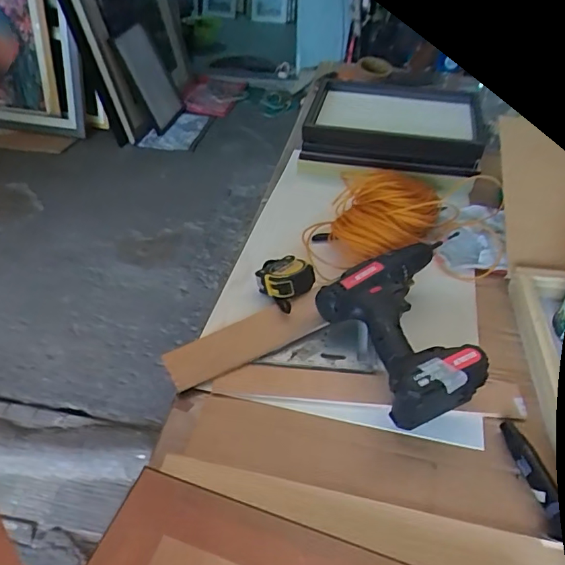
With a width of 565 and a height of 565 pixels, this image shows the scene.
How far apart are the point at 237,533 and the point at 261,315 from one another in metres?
0.271

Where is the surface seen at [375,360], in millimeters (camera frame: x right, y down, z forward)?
(112, 94, 607)

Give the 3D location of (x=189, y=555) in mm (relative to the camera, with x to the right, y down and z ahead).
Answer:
(-80, 235, 433)

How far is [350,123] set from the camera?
0.963 metres

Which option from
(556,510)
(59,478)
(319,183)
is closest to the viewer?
(556,510)

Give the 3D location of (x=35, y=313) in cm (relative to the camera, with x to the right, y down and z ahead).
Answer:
(-84.8, 10.5, 173.6)

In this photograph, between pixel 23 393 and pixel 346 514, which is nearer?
pixel 346 514

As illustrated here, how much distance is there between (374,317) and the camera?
62.2cm

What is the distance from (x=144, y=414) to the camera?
1440 mm

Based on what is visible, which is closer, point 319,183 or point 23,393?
point 319,183

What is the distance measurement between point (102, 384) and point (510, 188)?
4.117 feet

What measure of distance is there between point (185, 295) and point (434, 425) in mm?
1384

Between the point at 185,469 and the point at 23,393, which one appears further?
the point at 23,393

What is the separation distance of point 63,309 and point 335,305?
1415 millimetres

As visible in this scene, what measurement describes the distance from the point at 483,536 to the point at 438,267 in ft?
1.290

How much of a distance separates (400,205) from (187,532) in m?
0.546

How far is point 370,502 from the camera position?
1.626ft

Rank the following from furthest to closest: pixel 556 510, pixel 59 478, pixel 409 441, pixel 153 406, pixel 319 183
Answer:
1. pixel 153 406
2. pixel 59 478
3. pixel 319 183
4. pixel 409 441
5. pixel 556 510

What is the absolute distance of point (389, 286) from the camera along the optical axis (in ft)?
2.085

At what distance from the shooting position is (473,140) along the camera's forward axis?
3.050ft

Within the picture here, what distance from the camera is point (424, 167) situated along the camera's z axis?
0.931m

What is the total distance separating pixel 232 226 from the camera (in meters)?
2.112

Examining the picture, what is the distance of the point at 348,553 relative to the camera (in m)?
0.436
